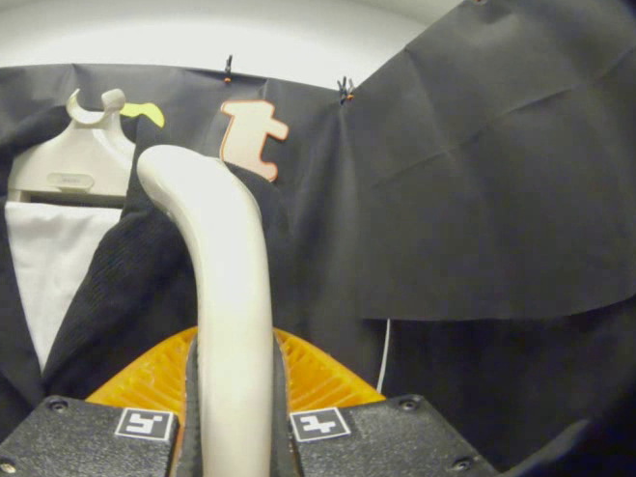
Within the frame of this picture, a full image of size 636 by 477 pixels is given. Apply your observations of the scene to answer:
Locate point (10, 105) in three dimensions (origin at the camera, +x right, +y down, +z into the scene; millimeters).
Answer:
(-757, -372, 412)

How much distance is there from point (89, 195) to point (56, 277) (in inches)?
3.32

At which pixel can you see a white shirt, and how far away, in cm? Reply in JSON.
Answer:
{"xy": [53, 258], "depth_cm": 16.9}

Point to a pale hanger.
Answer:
[81, 162]

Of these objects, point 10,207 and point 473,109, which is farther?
point 473,109

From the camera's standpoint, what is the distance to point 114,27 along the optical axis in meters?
0.907

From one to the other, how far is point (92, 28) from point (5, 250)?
1.623m

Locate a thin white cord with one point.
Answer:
[382, 353]

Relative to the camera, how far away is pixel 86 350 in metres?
0.152

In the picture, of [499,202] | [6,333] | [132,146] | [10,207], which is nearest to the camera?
[6,333]

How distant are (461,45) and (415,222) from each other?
0.447 m

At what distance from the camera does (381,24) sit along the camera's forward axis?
148.6 cm

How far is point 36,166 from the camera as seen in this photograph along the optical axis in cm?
18.0

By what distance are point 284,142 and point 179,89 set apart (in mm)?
329

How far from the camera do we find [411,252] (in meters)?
0.653

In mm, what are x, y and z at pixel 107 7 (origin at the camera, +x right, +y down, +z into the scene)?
(-1012, -1398, 881)

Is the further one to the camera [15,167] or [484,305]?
[484,305]

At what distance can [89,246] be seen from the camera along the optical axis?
0.595ft

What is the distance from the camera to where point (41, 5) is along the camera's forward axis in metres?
0.671

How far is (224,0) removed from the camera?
3.640ft

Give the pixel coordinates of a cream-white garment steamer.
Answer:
(216, 276)
